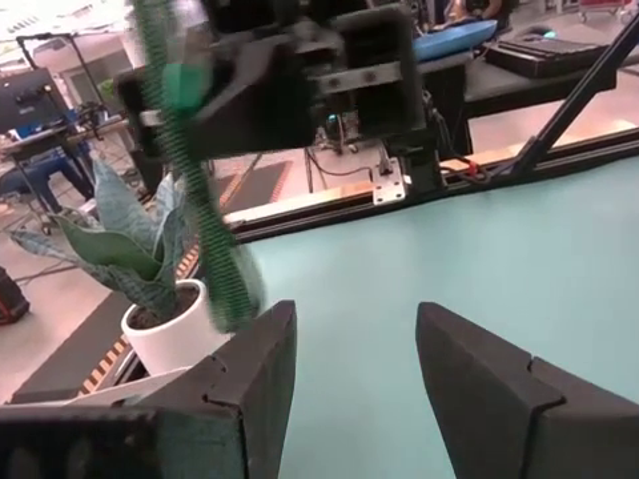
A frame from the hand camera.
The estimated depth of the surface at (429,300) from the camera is 56.0 cm.
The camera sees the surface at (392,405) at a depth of 42.0 cm.
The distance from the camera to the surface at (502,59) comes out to 144.5 cm.
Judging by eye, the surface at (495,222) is 69.5 cm from the camera.
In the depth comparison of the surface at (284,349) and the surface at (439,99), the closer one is the surface at (284,349).
